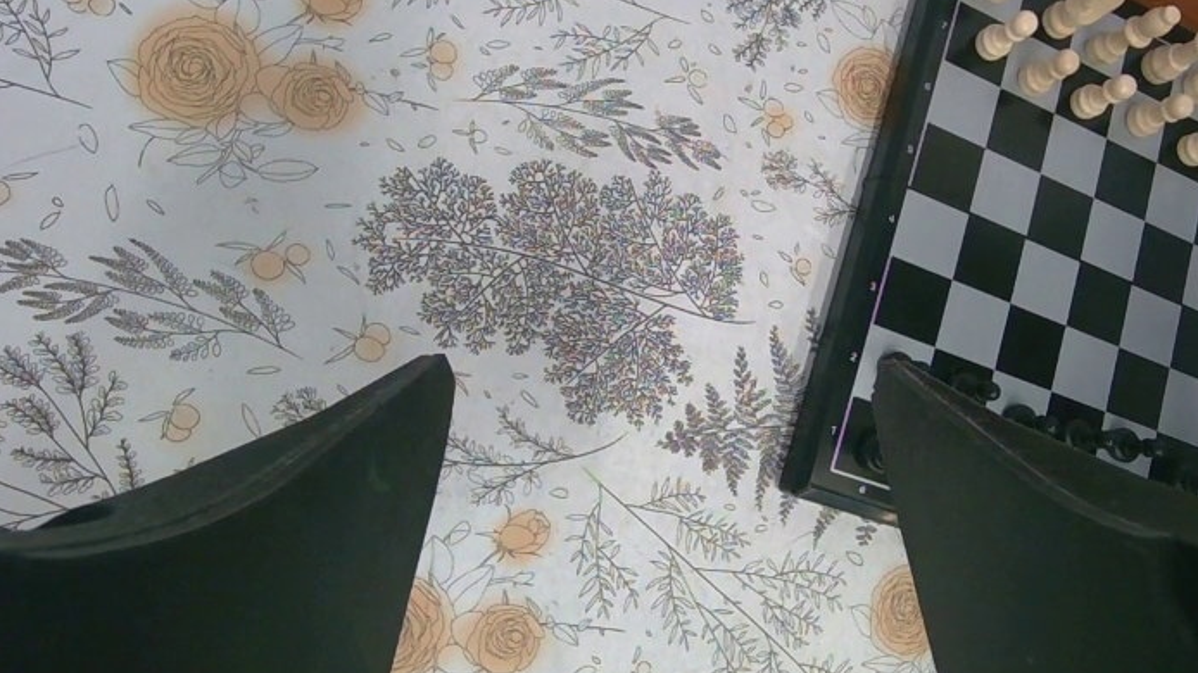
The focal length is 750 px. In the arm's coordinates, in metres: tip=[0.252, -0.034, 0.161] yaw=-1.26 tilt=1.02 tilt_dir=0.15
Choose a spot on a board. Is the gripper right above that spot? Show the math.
Board: at (1078, 270)
Spot straight below the gripper: (572, 376)
Gap right in the picture ≈ 0.233 m
Gap up in the picture ≈ 0.050 m
Picture right, in the arm's axes = (cos(yaw), sin(yaw)) = (cos(-1.26), sin(-1.26)) = (0.306, -0.952)
Picture up, in the arm's axes = (-sin(yaw), cos(yaw)) = (0.952, 0.306)
Move = gap right × picture right + gap up × picture up = 0.233 × (0.306, -0.952) + 0.050 × (0.952, 0.306) = (0.119, -0.207) m
Goal = tip + move = (0.252, -0.034) + (0.119, -0.207) = (0.371, -0.241) m
Distance to move = √(0.119² + (-0.207)²) = 0.239 m
Lined up (within 0.02 m)? 0.239 ≥ 0.02, so no
